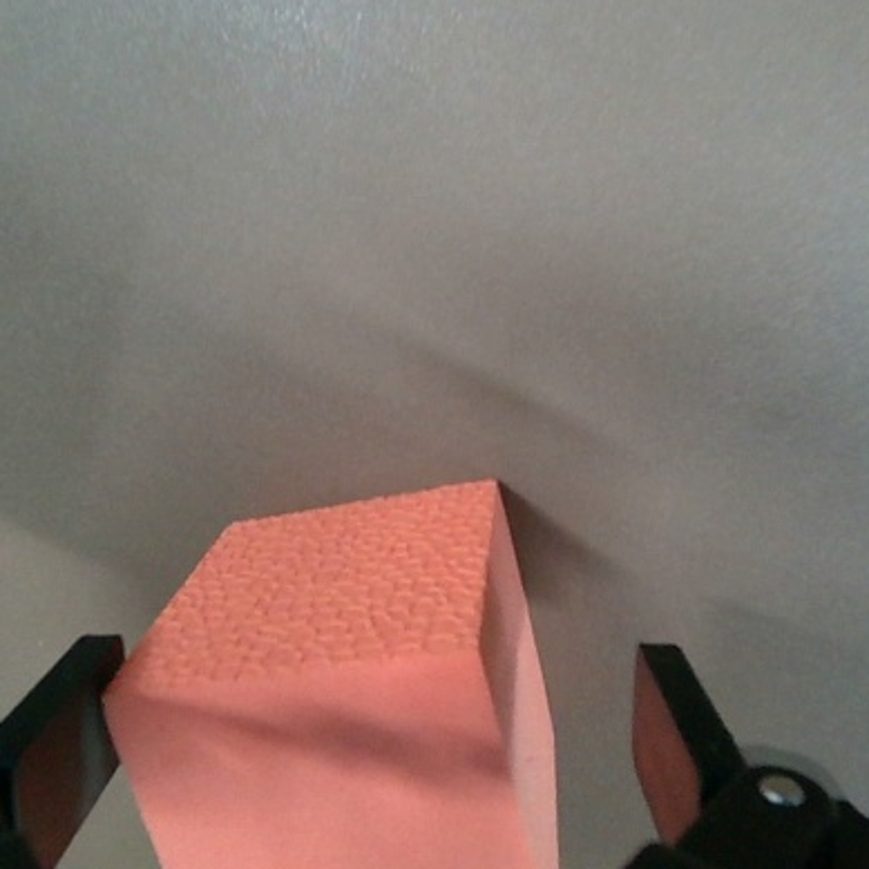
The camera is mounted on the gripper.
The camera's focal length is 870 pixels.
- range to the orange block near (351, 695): 12.8cm
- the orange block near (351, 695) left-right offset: 0.2cm to the left
